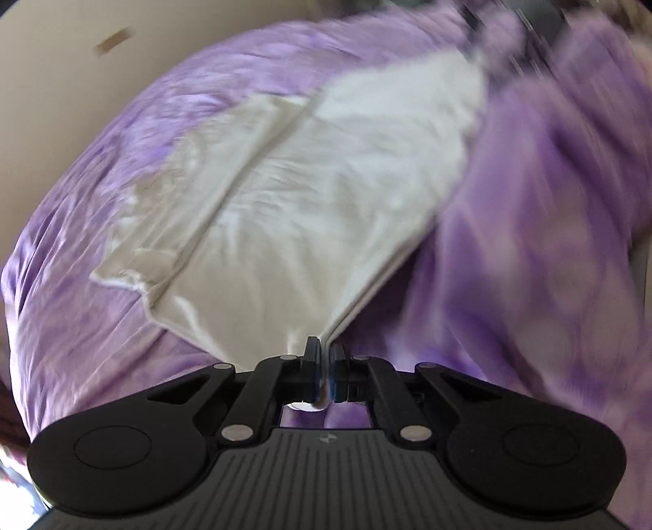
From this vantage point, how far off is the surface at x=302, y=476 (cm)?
4.8
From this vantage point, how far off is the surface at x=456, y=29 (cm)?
53.3
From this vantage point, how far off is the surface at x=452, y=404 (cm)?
6.8
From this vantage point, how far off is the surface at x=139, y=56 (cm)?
133.9
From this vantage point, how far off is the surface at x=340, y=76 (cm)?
42.9
